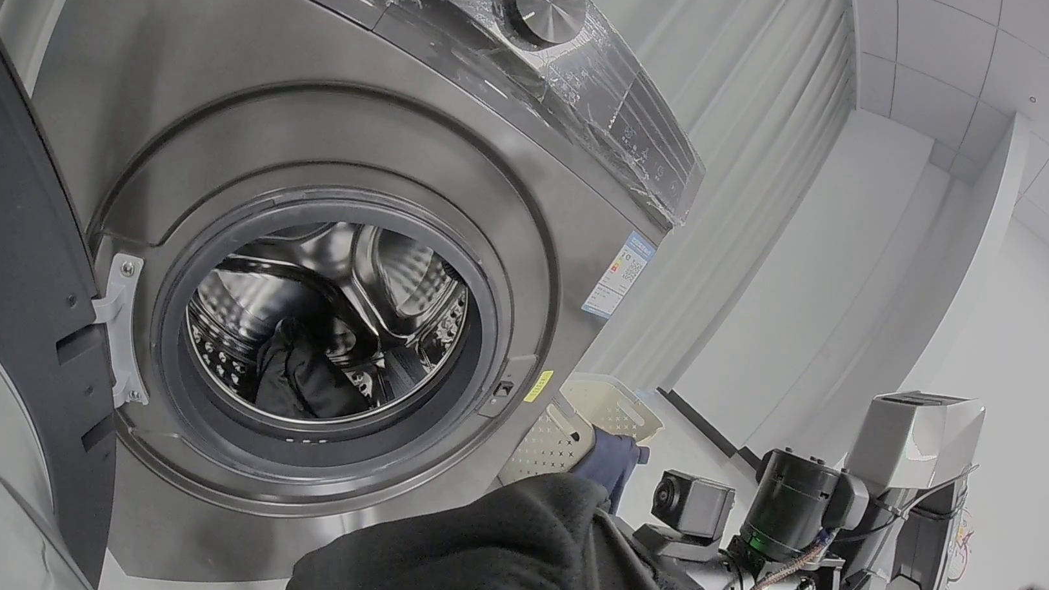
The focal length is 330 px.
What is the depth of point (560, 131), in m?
0.24
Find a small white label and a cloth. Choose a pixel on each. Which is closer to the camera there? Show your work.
Small white label: pixel (635, 256), depth ≈ 39.9 cm
Cloth: pixel (613, 458), depth ≈ 69.2 cm
Comparison: 39.9 < 69.2
Closer to the camera: small white label
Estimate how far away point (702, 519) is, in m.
0.16
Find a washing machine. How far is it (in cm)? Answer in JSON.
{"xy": [325, 97], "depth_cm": 14.8}
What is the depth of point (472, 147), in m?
0.22
